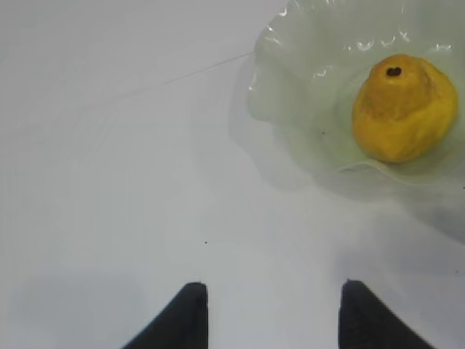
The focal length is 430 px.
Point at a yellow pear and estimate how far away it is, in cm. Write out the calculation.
Pixel: (406, 104)
Opposite edges: (360, 89), (447, 132)
Size in the image = √((447 - 360)² + (132 - 89)²) = 97 px
Real size ≈ 6.9 cm
Distance from the camera = focal length × real size / size in the image = 430 × 6.9 / 97 = 30.6 cm
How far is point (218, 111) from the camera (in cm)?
41.0
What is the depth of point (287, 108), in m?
0.350
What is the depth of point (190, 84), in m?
0.437
